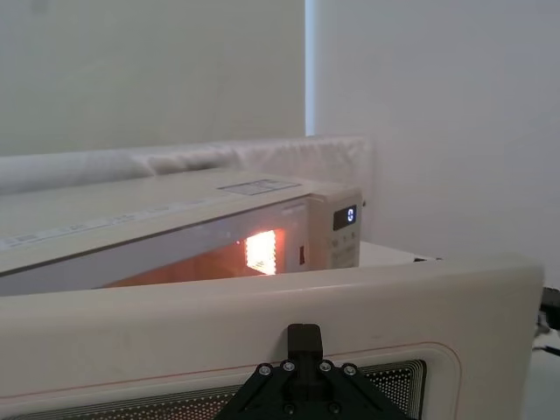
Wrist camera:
Looking through the camera, pixel [109, 105] is about 60.3 cm away.
Between pixel [328, 248] and pixel [410, 45], the one closer to the camera is pixel [328, 248].
Of pixel [375, 87] and pixel [276, 155], the camera is closer to pixel [276, 155].
Pixel [109, 105] lies at a distance from pixel [375, 87] of about 72.1 cm.
Pixel [409, 244] and pixel [410, 45] sit about 56.0 cm from each other.
From the viewpoint of this photo, pixel [206, 114] is 77.5 cm away.
Pixel [409, 244] is at a depth of 103.9 cm.
A straight line from pixel [206, 114] to pixel [276, 155] would be 18.0 cm long.
